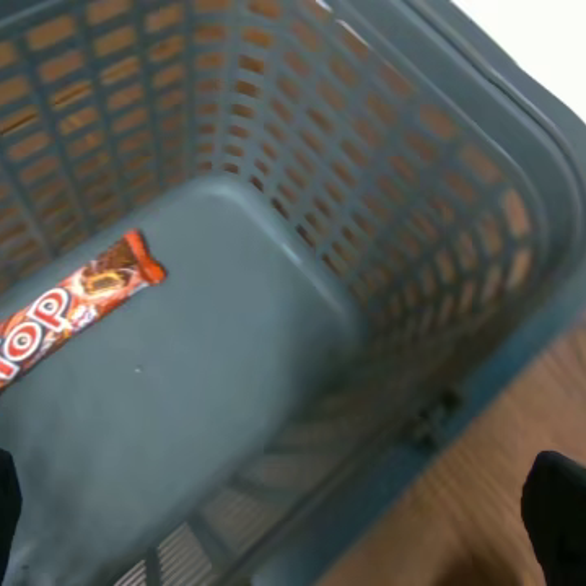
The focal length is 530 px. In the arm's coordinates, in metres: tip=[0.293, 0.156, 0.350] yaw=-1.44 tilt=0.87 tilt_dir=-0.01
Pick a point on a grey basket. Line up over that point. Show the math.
Grey basket: at (367, 192)
Where the gripper would land: (191, 508)
Error right in the picture ≈ 0.105 m
Error up in the picture ≈ 0.210 m
Picture right, in the arm's axes = (cos(yaw), sin(yaw)) = (cos(-1.44), sin(-1.44)) = (0.130, -0.991)
Picture up, in the arm's axes = (-sin(yaw), cos(yaw)) = (0.991, 0.130)
Move = error right × picture right + error up × picture up = 0.105 × (0.130, -0.991) + 0.210 × (0.991, 0.130) = (0.222, -0.077) m
Goal = tip + move = (0.293, 0.156) + (0.222, -0.077) = (0.515, 0.079) m
Distance to move = √(0.222² + (-0.077)²) = 0.235 m
Lined up to begin with (within 0.02 m)? 0.235 ≥ 0.02, so no
